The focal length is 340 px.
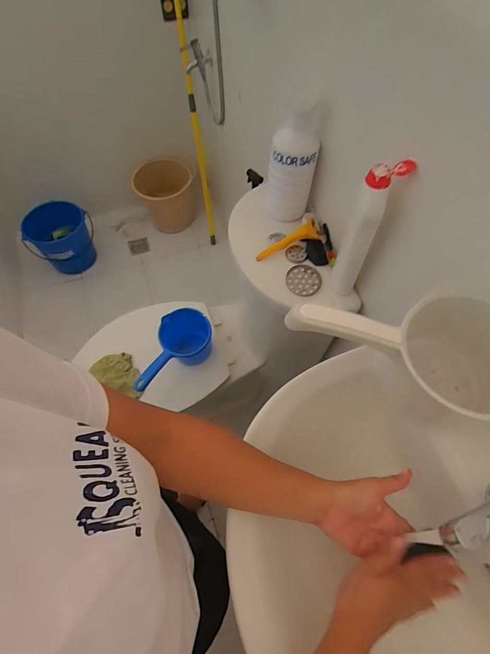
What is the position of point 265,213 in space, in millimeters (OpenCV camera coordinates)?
(48, -265, 782)

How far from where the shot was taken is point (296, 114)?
61.8cm

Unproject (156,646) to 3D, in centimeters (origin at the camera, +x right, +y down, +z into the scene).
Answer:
(-5.9, 21.2, 22.3)

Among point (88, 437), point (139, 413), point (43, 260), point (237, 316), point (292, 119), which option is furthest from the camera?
point (43, 260)

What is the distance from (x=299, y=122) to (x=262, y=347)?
60.2cm

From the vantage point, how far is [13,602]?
0.154 m

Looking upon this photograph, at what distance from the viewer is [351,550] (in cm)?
39.3

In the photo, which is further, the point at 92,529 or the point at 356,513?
the point at 356,513

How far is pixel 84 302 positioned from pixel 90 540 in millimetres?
1648

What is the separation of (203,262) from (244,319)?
795mm

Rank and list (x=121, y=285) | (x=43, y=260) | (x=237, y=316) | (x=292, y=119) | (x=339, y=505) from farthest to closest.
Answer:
1. (x=121, y=285)
2. (x=43, y=260)
3. (x=237, y=316)
4. (x=292, y=119)
5. (x=339, y=505)

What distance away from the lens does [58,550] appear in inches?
7.04

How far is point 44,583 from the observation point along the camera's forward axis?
0.548 ft

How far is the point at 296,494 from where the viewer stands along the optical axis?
37.6 centimetres

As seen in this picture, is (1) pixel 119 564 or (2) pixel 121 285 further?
(2) pixel 121 285

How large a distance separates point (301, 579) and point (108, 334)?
36.98 inches

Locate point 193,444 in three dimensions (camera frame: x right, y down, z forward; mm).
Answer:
(-53, 120, 346)

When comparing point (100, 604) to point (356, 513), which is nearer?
point (100, 604)

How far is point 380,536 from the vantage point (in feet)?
1.296

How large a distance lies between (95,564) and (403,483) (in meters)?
0.345

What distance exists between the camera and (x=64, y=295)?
1.633m

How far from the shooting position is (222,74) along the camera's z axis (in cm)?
126.2

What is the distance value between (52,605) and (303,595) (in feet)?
0.902
